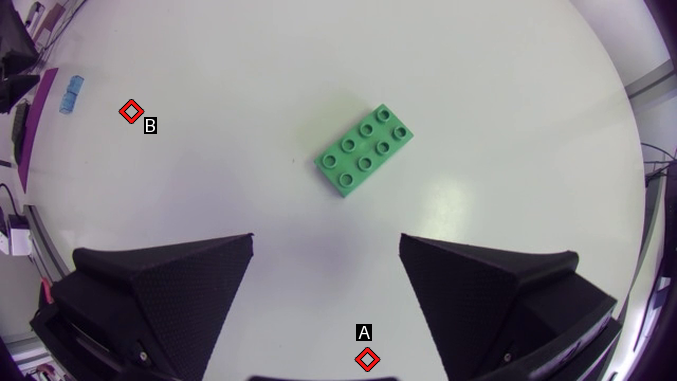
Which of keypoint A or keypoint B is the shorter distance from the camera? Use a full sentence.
Comparing keypoint A and keypoint B, the smaller distance from the camera belongs to keypoint A.
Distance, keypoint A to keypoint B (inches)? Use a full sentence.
From keypoint A to keypoint B it is 13.3 in.
